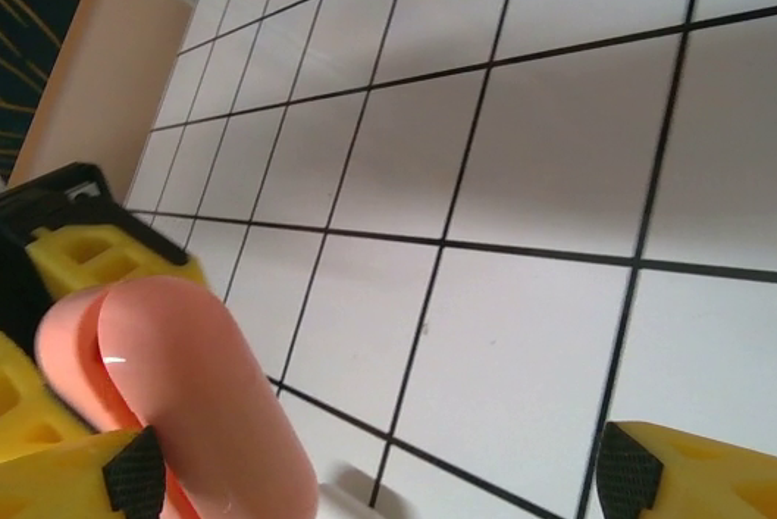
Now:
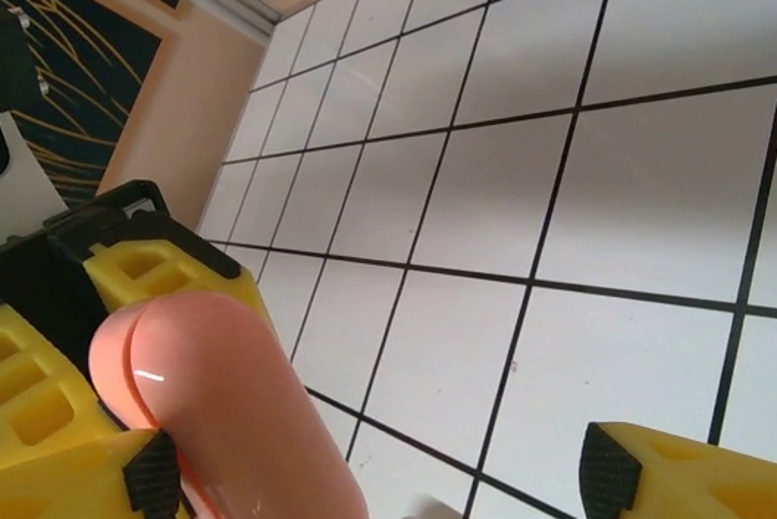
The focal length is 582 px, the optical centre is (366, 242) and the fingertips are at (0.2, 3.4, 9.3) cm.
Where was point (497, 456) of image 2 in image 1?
[407, 419]
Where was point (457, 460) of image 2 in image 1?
[370, 425]
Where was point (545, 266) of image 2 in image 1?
[456, 227]
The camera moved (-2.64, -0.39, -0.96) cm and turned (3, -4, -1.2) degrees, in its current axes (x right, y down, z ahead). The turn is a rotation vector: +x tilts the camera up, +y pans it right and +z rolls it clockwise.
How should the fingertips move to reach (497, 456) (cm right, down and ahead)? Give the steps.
In image 1: (407, 419)
Lens distortion: small
With the camera's turn undone = (407, 419) rotated by (-3, 4, 1.2) degrees = (445, 456)
Shift in x = 445 - 497 = -52 px
Pixels from centre = 445 - 366 = 79 px
Depth = (focal length * move right - pixels from centre * move ahead) / shift = (582 * (-2.64) - 79 * (-0.96)) / (-52) = (-1536.48 - (-75.84)) / (-52) = -1460.64 / (-52) = 28.1 cm
Right of the camera = (x - centre x) * depth / focal length = (497 - 366) * 28.1 / 582 = 6.3 cm
Down from the camera = (y - centre y) * depth / focal length = (456 - 242) * 28.1 / 582 = 10.3 cm
From the fingertips = (right, down, depth) - fingertips = (6.3, 10.3, 28.1) - (0.2, 3.4, 9.3) = (6.1, 6.9, 18.8) cm
Would closing now pinch that exact spot? no
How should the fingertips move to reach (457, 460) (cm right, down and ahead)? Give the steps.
In image 1: (370, 425)
Lens distortion: small
With the camera's turn undone = (370, 425) rotated by (-3, 4, 1.2) degrees = (407, 460)
Shift in x = 407 - 457 = -50 px
Pixels from centre = 407 - 366 = 41 px
Depth = (focal length * move right - pixels from centre * move ahead) / shift = (582 * (-2.64) - 41 * (-0.96)) / (-50) = (-1536.48 - (-39.36)) / (-50) = -1497.12 / (-50) = 29.9 cm
Right of the camera = (x - centre x) * depth / focal length = (457 - 366) * 29.9 / 582 = 4.7 cm
Down from the camera = (y - centre y) * depth / focal length = (460 - 242) * 29.9 / 582 = 11.2 cm
From the fingertips = (right, down, depth) - fingertips = (4.7, 11.2, 29.9) - (0.2, 3.4, 9.3) = (4.5, 7.8, 20.6) cm
Would closing now pinch that exact spot? no
